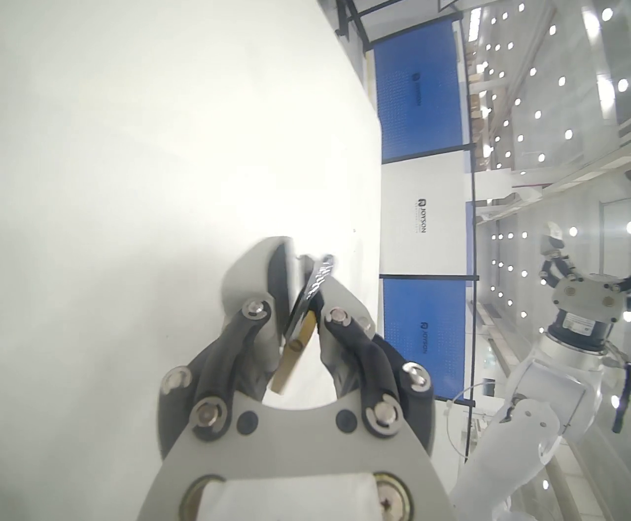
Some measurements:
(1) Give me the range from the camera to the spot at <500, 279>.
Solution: 174.1in
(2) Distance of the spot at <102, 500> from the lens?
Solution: 3.8in
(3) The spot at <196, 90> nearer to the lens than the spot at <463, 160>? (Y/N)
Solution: Y
